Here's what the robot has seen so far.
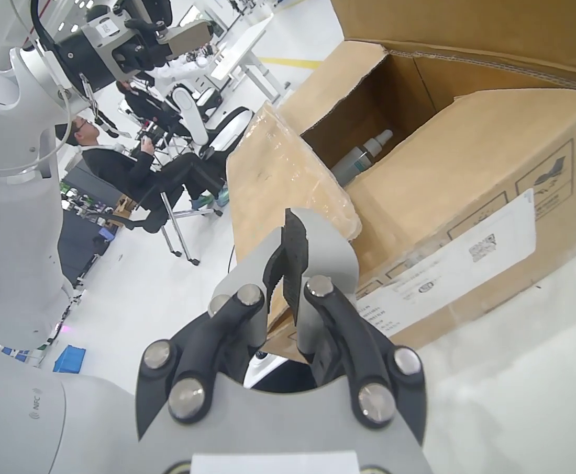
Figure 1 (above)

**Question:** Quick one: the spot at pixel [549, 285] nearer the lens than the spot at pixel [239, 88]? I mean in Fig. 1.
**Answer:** Yep

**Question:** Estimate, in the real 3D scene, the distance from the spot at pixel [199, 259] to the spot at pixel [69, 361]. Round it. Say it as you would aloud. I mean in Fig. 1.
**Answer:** One hundred eighty-two centimetres

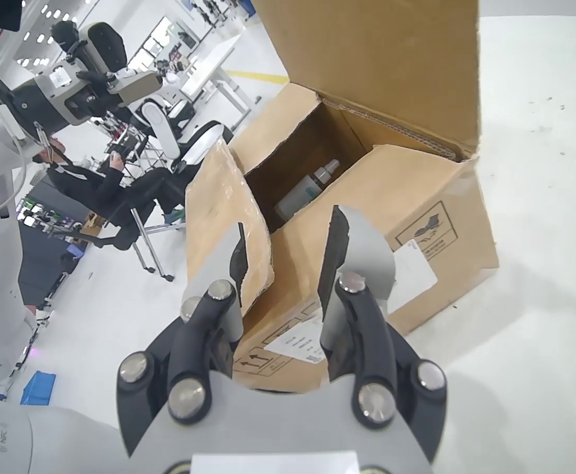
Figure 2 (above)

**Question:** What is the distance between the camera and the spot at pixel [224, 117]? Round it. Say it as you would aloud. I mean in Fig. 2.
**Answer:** Three hundred nineteen centimetres

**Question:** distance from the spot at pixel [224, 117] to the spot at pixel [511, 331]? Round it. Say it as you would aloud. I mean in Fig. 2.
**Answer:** Three hundred fifty-six centimetres

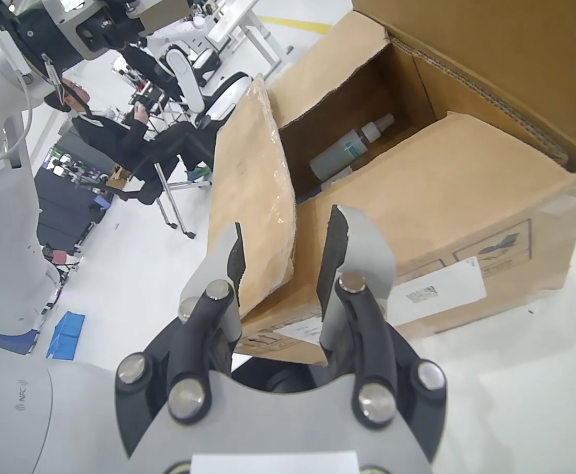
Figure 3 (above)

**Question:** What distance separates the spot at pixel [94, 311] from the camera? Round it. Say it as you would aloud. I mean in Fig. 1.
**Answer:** Three hundred seven centimetres

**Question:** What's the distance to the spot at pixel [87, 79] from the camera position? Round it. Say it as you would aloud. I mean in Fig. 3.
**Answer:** Four hundred fifty-six centimetres

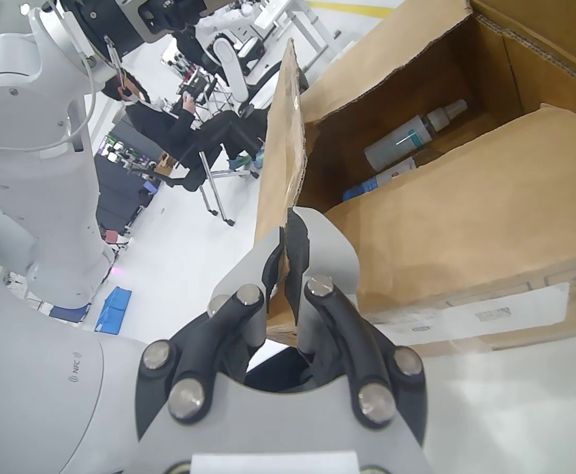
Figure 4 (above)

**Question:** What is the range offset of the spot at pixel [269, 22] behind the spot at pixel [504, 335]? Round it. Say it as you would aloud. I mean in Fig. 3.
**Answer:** Three hundred fourteen centimetres

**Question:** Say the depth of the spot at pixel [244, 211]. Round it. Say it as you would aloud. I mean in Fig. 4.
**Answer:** Two hundred seven centimetres

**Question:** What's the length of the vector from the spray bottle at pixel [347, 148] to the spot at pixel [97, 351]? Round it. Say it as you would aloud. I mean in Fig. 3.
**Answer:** Two hundred seventy-eight centimetres

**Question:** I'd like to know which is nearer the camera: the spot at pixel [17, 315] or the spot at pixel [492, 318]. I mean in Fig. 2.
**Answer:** The spot at pixel [492, 318]

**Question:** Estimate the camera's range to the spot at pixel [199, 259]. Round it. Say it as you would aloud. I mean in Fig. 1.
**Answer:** Two hundred six centimetres

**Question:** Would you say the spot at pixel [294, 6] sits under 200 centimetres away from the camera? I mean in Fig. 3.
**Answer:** Nope

